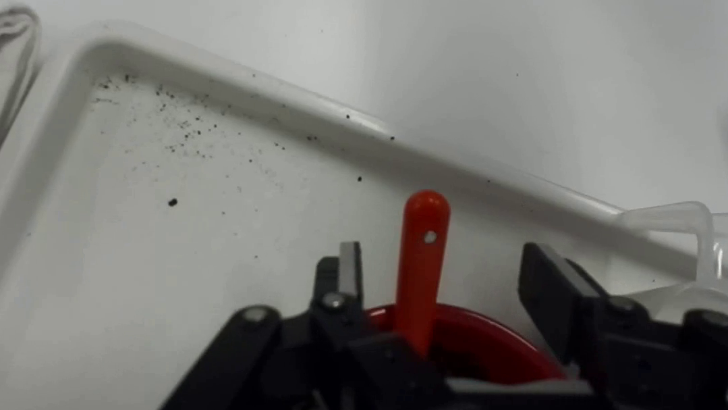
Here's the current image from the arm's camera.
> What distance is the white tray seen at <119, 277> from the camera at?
It's roughly 24.2 centimeters from the lens.
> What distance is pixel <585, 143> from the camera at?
It's roughly 30.7 centimeters from the lens.
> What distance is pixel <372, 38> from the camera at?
It's roughly 30.0 centimeters from the lens.
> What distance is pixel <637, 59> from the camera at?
It's roughly 32.7 centimeters from the lens.
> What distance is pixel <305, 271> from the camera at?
It's roughly 25.8 centimeters from the lens.
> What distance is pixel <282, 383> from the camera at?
It's roughly 11.4 centimeters from the lens.
